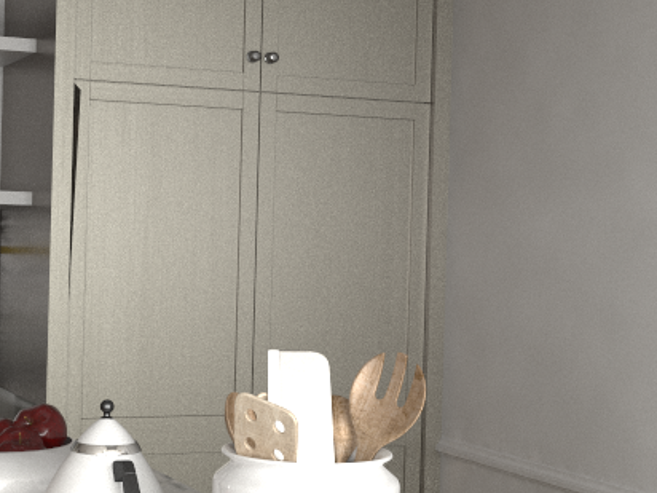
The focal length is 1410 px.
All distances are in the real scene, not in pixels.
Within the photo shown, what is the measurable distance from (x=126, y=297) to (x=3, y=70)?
0.78 m

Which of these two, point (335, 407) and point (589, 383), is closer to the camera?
point (335, 407)

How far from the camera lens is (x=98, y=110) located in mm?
3301

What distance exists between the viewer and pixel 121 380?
3.34m

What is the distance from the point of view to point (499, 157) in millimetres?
3473

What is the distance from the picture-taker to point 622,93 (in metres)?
3.06

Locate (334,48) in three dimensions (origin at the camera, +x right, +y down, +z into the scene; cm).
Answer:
(1, -50, 357)

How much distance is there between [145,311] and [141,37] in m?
0.65

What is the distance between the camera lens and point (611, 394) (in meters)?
3.07

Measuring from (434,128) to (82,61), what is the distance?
37.1 inches

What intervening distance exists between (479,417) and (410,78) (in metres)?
0.88

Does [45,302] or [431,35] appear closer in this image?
[45,302]

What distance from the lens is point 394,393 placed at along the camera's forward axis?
136cm

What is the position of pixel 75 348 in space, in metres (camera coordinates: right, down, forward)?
(-0.59, 0.24, 3.28)

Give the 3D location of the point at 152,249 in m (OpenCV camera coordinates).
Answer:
(-0.42, 0.01, 3.37)

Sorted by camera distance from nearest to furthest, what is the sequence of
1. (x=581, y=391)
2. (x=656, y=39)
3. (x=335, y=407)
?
(x=335, y=407) < (x=656, y=39) < (x=581, y=391)

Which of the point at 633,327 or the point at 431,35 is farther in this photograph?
the point at 431,35

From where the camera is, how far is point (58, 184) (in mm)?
3232

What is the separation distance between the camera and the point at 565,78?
324cm

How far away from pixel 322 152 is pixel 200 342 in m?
0.57

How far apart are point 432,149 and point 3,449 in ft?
7.31

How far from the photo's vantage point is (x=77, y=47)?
3.27 m

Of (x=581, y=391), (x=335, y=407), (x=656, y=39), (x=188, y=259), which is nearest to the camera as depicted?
(x=335, y=407)
